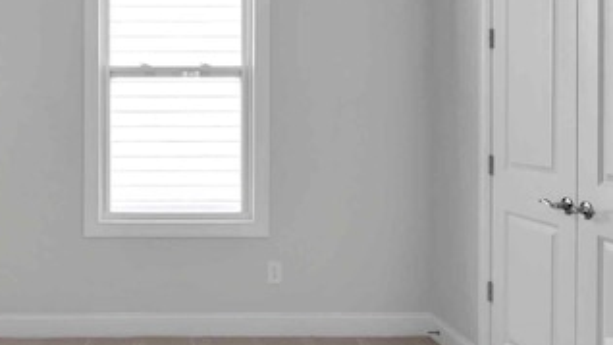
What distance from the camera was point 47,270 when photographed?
4199 mm

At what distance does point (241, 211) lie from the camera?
14.3 feet

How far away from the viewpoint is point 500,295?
3657 mm

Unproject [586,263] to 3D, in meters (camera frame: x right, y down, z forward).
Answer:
(0.98, 0.31, 2.95)

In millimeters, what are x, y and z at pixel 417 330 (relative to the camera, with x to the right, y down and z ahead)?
(600, 876, 4530)

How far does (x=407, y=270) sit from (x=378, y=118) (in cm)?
88

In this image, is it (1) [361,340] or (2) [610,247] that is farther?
(1) [361,340]

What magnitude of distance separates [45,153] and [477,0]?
2.41 metres

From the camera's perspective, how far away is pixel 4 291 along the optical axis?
4173mm

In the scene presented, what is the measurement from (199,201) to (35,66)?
1.20 m

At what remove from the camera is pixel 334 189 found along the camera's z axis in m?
4.42

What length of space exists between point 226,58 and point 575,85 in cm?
197

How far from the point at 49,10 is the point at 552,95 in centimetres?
262

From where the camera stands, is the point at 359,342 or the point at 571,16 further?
the point at 359,342

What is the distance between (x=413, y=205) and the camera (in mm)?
4497

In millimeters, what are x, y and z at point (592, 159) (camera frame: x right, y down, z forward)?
(988, -56, 2875)

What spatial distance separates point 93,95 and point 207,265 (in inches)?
45.3

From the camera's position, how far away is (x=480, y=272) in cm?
383

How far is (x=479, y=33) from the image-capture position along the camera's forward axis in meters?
3.76

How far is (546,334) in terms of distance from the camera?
10.7 feet

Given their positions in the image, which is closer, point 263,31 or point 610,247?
point 610,247
